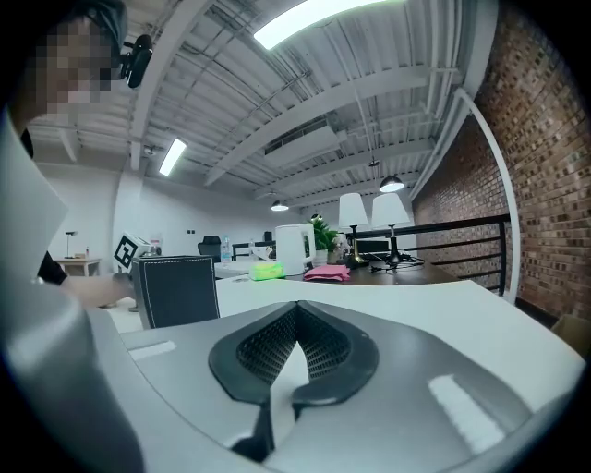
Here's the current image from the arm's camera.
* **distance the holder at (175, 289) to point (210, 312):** 0.06 m
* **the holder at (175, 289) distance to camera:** 0.12 m
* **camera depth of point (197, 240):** 3.20 m
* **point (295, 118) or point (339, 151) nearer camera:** point (295, 118)
